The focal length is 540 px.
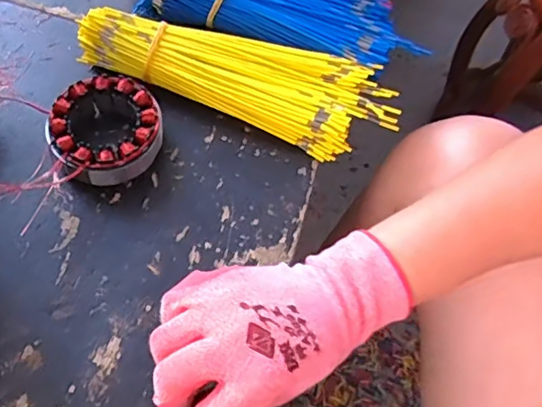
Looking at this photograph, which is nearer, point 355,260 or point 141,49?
point 355,260

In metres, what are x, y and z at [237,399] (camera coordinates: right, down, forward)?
(-0.017, 0.092, 0.266)

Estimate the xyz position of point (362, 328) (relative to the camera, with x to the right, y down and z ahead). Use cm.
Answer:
(4.8, 6.8, 32.0)

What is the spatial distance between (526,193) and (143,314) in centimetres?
24.8

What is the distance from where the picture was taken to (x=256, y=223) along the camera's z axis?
1.362 ft

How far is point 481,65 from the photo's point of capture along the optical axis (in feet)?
3.88

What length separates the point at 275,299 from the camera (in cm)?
29.7

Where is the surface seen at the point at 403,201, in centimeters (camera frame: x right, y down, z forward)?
(11.2, -0.3, 50.0)

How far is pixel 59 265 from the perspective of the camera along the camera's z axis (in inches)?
14.93

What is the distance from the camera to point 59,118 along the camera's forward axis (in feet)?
1.30

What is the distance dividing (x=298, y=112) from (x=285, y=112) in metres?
0.01

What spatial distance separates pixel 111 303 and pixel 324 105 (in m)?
0.23

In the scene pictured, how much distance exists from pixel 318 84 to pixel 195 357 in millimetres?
267

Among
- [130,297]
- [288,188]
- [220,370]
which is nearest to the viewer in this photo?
[220,370]

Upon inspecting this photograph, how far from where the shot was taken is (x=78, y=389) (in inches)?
13.42

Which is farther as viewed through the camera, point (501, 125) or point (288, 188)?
point (501, 125)

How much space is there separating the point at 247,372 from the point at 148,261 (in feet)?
0.48

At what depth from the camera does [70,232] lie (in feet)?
1.28

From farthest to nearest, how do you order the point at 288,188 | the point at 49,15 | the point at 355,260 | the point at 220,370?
the point at 49,15
the point at 288,188
the point at 355,260
the point at 220,370

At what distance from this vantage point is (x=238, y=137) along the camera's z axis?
45.2 cm

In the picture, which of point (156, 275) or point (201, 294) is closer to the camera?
point (201, 294)

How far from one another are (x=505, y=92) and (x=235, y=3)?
0.95 metres

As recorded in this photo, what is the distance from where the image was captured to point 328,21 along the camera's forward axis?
48.4 centimetres
